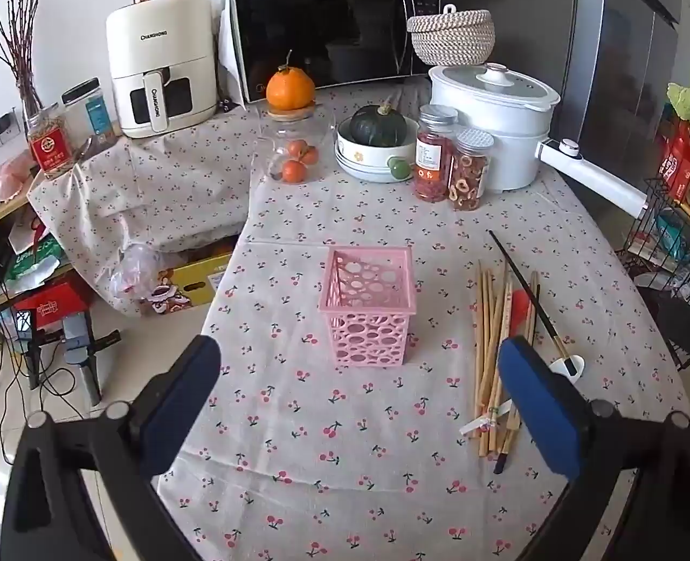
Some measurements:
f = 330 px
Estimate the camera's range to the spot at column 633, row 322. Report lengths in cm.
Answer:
About 31.2 centimeters.
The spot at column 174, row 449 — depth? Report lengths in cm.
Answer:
About 7.5 centimeters.
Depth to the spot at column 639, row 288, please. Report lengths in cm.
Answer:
About 45.3 centimeters.
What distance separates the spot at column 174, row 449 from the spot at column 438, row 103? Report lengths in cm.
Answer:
About 54.9 centimeters.
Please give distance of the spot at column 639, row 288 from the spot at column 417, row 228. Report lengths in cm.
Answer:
About 47.5 centimeters.
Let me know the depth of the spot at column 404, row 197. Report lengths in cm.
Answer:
About 51.8 centimeters.
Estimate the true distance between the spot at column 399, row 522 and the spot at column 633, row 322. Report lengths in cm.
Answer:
About 37.3 centimeters.
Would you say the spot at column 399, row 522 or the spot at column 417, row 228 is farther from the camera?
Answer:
The spot at column 417, row 228.
